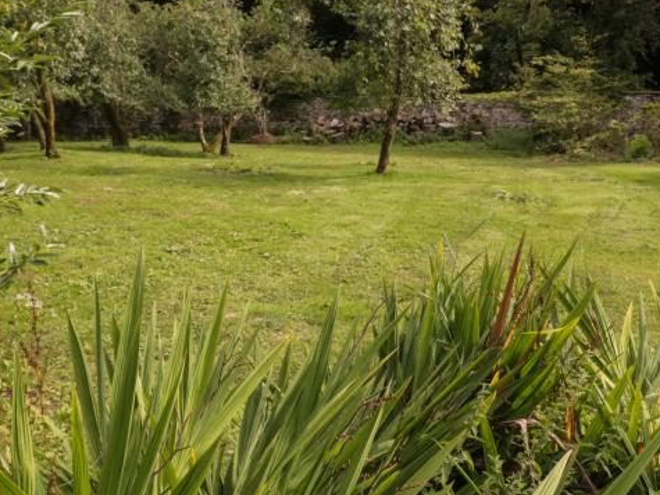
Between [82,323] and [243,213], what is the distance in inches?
195

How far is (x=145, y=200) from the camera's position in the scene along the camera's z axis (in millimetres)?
11199

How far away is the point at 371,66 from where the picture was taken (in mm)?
13469

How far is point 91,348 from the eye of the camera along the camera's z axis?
5.07 m

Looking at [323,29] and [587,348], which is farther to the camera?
[323,29]

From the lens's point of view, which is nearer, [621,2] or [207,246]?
[207,246]

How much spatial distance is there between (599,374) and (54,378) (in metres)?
3.57

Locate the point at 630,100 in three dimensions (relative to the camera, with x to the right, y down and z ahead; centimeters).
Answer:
(887, -433, 2121)

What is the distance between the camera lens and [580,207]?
1091 cm

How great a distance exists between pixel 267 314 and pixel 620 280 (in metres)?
3.60

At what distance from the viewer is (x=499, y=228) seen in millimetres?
9455

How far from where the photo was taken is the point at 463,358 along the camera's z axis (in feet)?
6.81

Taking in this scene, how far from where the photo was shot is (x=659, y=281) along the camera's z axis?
7.07m

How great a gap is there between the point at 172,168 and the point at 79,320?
1038 centimetres

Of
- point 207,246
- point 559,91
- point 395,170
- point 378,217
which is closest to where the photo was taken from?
point 207,246

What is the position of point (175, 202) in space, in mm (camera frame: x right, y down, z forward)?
(-2484, -725, 11151)

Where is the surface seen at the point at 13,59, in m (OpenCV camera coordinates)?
(-1.51, -0.89, 3.27)

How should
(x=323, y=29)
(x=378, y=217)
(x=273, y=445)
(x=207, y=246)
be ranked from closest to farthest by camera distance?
(x=273, y=445)
(x=207, y=246)
(x=378, y=217)
(x=323, y=29)

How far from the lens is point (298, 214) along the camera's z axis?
33.6 feet

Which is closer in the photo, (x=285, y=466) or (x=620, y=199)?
(x=285, y=466)

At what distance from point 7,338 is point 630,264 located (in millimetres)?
6220

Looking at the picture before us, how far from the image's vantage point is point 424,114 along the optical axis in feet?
81.3

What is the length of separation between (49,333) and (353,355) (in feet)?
13.3
